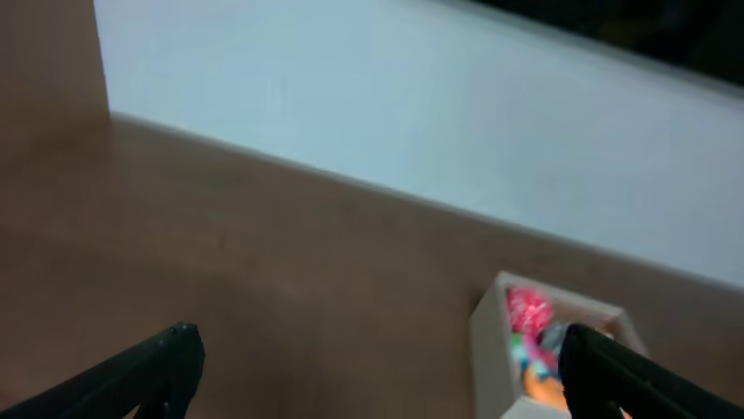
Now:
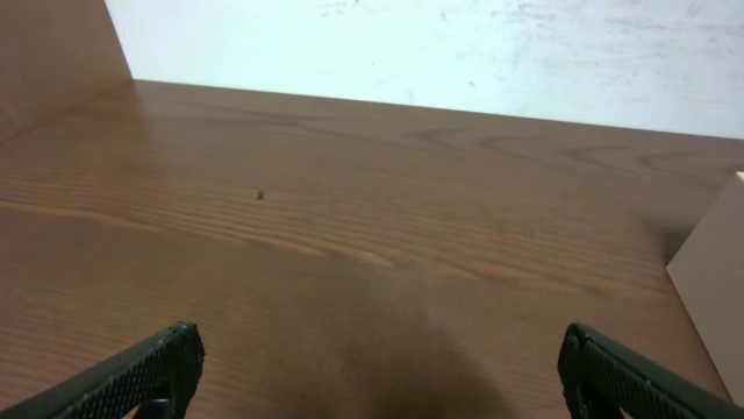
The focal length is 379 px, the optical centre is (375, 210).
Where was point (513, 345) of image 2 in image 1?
[368, 357]
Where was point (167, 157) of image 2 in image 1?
[146, 200]
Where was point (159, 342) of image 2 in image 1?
on the gripper
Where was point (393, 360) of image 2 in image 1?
[298, 361]
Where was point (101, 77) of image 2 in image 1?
[82, 113]
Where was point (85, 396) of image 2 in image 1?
on the gripper
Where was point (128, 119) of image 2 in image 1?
[108, 157]
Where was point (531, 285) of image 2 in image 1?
[387, 323]
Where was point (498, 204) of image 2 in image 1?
[380, 266]
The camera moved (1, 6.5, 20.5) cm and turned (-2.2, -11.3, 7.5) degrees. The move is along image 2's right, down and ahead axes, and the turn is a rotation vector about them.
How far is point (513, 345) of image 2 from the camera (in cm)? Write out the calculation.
Match in image 1: (368, 357)
Lens distortion: small
Corrected for the turn = (368, 357) rotated by (2.2, 11.3, -7.5) degrees = (461, 338)
Parallax in x = 461 - 513 = -52 px
Pixels from centre = 461 - 375 = 86 px
Depth = (focal length * move right - pixels from centre * move ahead) / parallax = (379 * 1 - 86 * 20.5) / (-52) = (379 - 1763) / (-52) = -1384 / (-52) = 26.6 cm
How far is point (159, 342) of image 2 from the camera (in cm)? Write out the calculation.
Match in image 1: it moves with the camera, so can't triangulate
Depth by eye: about 7.9 cm
